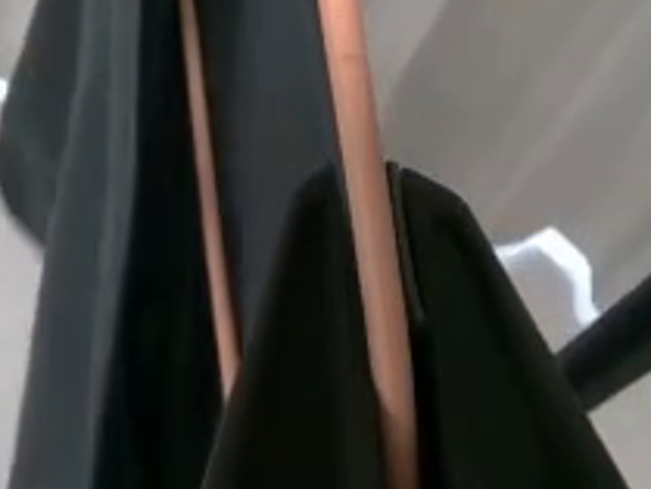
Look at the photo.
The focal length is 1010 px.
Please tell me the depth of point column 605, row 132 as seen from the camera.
113 centimeters

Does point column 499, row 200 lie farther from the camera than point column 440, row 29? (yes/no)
yes

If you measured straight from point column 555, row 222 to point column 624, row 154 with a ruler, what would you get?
19 centimeters

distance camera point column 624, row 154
117 centimeters

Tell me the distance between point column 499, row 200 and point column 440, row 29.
33 centimeters

